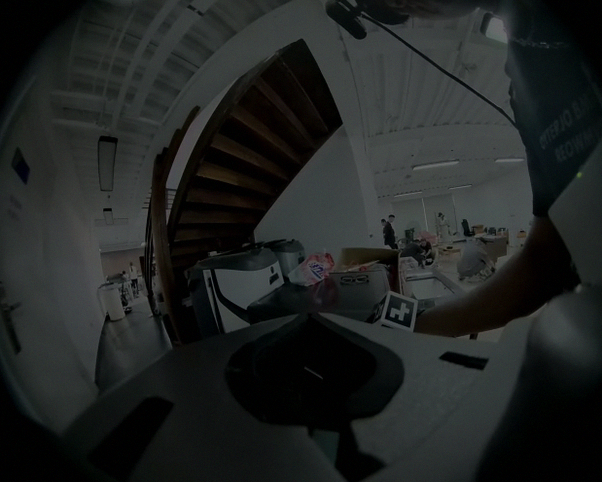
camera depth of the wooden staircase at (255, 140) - 1.2 m.
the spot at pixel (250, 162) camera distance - 1.3 m.
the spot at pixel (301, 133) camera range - 1.4 m.
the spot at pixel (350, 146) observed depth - 1.7 m.
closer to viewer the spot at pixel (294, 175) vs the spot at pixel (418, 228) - The spot at pixel (294, 175).
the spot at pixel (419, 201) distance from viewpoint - 4.7 m.
